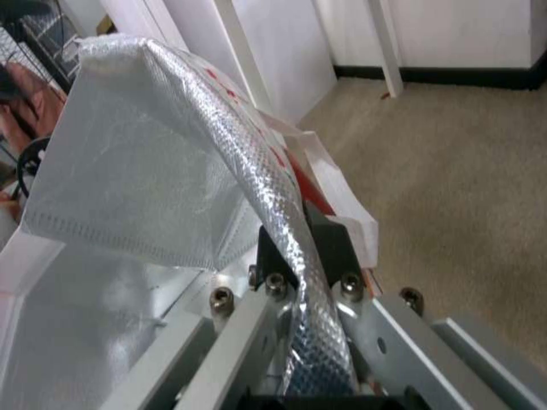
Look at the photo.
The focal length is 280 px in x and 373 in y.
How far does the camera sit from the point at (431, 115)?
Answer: 36.7 inches
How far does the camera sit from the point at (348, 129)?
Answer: 46.1 inches
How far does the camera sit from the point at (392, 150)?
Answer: 37.1 inches
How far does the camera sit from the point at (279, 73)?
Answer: 53.7 inches
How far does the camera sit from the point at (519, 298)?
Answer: 19.8 inches
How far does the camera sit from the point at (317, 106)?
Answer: 57.6 inches
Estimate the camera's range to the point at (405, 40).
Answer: 40.9 inches
